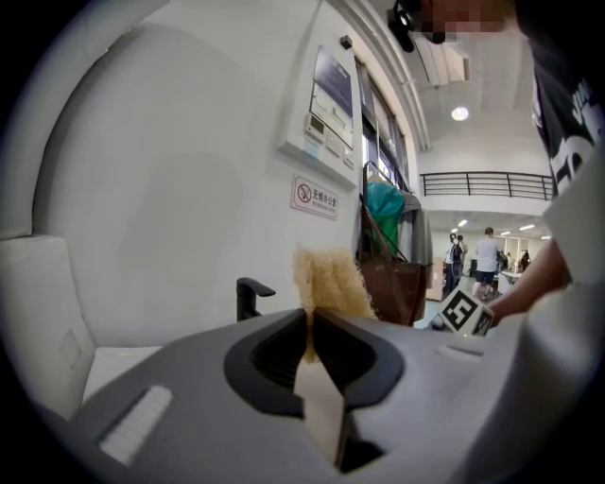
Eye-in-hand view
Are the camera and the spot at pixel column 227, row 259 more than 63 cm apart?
No
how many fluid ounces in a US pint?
There are 16 US fluid ounces in a US pint.
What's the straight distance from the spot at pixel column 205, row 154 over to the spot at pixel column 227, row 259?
approx 25.9 cm
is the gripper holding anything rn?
Yes, it's holding a pale yellow, spongy-looking piece between its black fingers.
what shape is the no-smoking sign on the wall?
Rectangular.
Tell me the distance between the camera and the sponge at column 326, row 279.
That's 11.3 cm.
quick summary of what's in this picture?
A fisheye view past a gripper's black fingers toward a white wall with a no-smoking sign, a black faucet, hanging bags and people in the background.
